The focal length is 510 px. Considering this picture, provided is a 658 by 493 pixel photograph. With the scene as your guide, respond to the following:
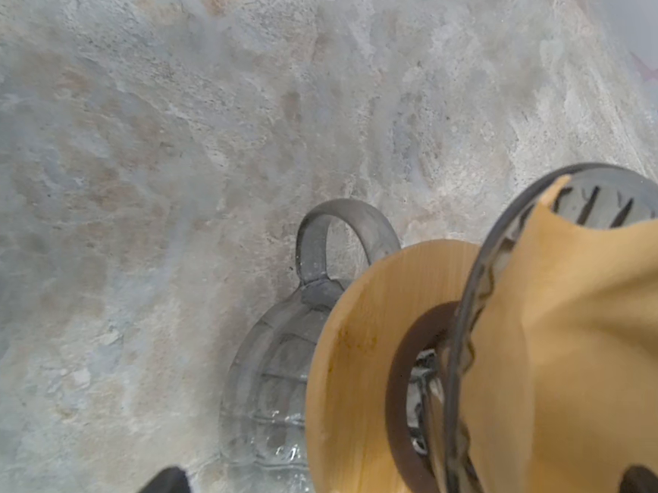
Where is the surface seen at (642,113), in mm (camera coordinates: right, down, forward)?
(301, -118, 441)

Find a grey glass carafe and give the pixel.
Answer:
[270, 411]

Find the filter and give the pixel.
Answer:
(601, 363)

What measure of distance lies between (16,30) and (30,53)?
0.034 ft

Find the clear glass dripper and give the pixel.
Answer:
(462, 363)

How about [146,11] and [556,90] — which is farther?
[556,90]

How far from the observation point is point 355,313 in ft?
0.503

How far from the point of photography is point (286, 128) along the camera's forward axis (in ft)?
0.907

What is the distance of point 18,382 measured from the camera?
8.38 inches

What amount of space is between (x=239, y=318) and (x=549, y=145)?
10.49 inches

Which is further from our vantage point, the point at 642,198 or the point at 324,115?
the point at 324,115

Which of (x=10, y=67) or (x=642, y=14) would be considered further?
(x=642, y=14)

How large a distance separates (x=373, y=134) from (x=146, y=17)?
0.422 feet

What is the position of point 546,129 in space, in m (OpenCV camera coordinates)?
(0.171, -0.085, 0.374)

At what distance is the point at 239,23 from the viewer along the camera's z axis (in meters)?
0.275

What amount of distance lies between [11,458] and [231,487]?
0.263 ft

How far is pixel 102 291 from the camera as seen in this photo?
0.229 m

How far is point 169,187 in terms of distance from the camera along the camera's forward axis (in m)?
0.246

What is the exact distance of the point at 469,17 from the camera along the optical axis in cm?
35.7

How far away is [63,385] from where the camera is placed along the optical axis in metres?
0.218
